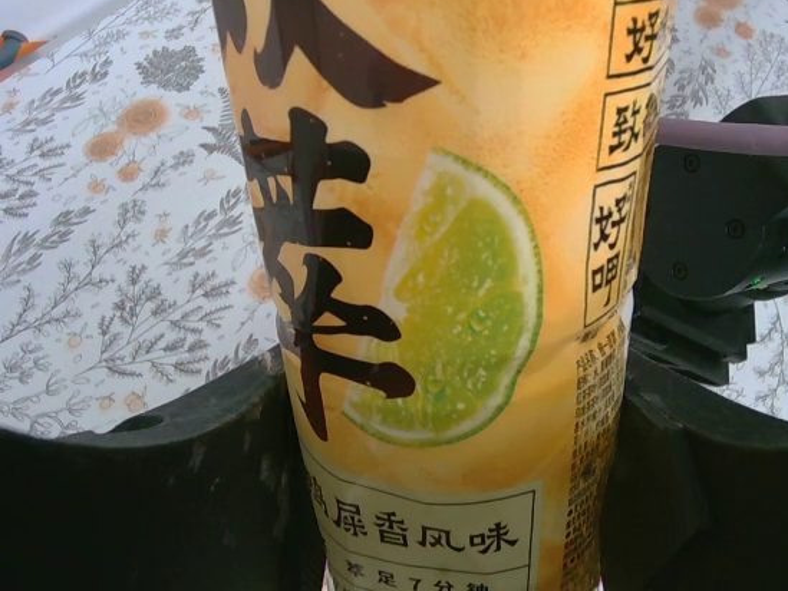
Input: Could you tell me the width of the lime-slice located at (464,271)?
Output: 0.9in.
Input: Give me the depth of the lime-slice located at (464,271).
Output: 2.9in.
